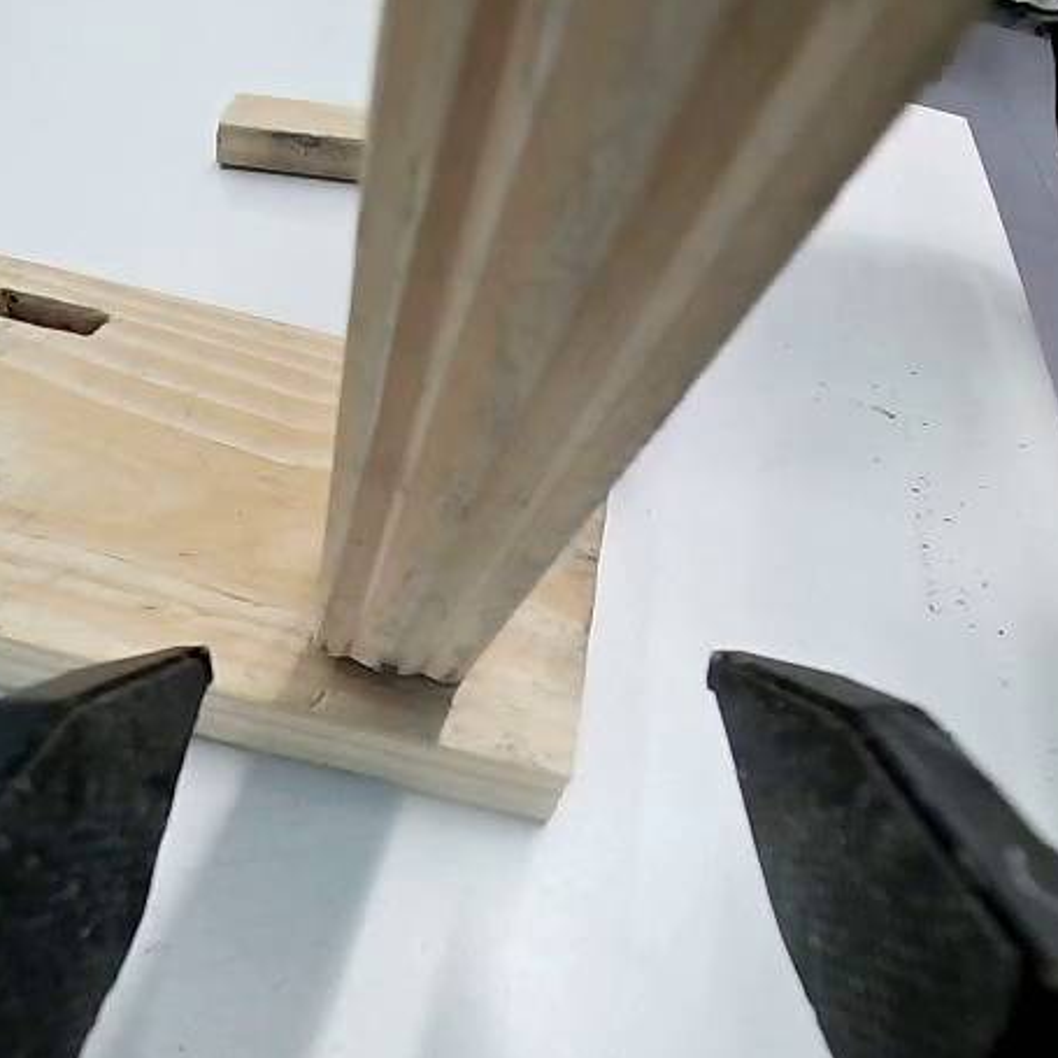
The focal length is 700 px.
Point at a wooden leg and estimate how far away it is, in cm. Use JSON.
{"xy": [603, 163], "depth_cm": 5.9}
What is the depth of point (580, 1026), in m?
0.155
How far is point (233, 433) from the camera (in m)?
0.205
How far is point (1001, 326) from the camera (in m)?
0.349
